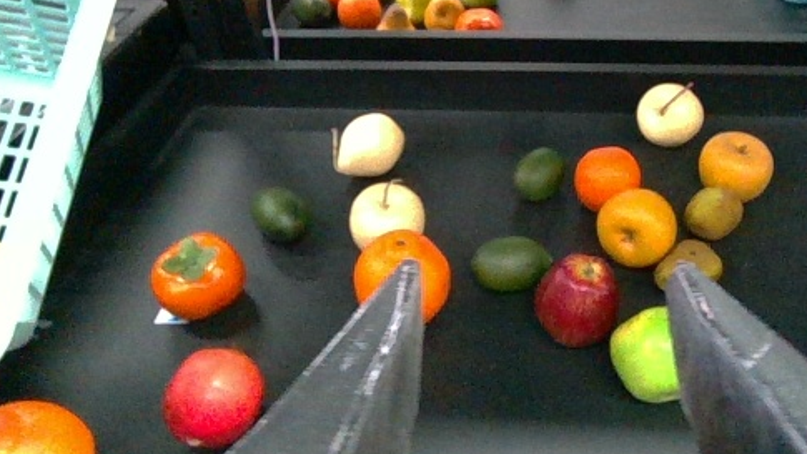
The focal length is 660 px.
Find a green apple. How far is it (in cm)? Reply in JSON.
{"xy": [644, 351], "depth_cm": 56.5}
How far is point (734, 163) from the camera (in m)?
0.79
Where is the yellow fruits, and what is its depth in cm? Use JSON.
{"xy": [736, 163], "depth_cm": 79.0}
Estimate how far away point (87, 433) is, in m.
0.53
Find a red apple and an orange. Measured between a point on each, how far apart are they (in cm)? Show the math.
Red apple: at (578, 298), depth ≈ 61.2 cm
Orange: at (376, 265), depth ≈ 63.2 cm
Gap across the image ≈ 19.1 cm
Depth gap = 63.2 − 61.2 = 2.0 cm
Straight-line distance = √(gap across the image² + depth gap²) = √(19.1² + 2.0²) = 19.2 cm
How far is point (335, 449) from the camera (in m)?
0.06
